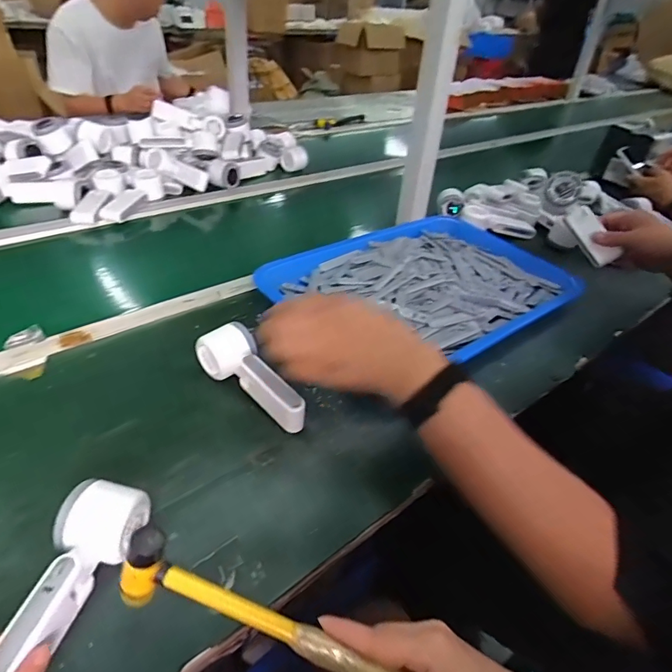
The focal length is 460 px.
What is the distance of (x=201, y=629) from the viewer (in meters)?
0.371

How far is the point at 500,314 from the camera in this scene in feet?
2.352

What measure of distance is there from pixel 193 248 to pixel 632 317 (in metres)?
0.965

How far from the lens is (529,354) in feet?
2.088

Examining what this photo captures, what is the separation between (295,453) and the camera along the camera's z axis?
1.624 ft

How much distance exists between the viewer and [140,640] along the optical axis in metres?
0.358

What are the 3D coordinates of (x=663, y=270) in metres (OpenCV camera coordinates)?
(0.516, -0.102, 0.724)

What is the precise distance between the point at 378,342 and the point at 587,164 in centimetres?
135.3

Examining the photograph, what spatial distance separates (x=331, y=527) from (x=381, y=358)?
175 mm

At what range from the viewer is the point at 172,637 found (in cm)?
36.5

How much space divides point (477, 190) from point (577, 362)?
0.558 metres

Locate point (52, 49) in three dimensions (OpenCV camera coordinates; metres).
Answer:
(-0.964, -0.974, 1.565)

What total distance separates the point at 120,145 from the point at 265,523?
1005 mm

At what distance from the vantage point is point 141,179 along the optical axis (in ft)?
3.107

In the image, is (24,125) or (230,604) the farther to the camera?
(24,125)

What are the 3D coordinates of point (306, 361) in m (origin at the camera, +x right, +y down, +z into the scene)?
(-0.031, 0.027, 0.482)

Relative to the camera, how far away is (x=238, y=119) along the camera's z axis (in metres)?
1.133

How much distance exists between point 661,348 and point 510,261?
345 millimetres

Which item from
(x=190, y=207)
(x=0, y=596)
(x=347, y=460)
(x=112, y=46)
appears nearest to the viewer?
(x=0, y=596)

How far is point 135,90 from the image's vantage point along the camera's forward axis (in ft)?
4.978

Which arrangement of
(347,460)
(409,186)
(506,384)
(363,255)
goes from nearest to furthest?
1. (347,460)
2. (506,384)
3. (363,255)
4. (409,186)

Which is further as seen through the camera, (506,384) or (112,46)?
(112,46)

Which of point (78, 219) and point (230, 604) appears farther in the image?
point (78, 219)
